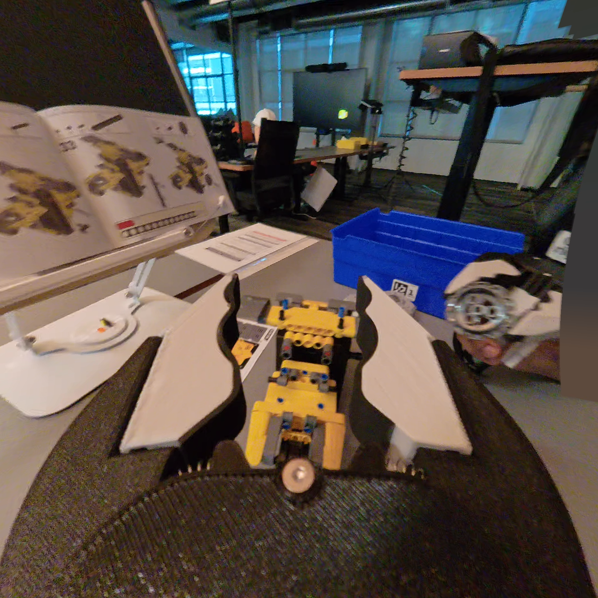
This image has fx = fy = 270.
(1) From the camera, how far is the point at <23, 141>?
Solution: Approximately 0.230 meters
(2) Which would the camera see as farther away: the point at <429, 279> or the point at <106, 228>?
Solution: The point at <429, 279>
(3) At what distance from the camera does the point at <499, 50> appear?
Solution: Approximately 1.129 meters
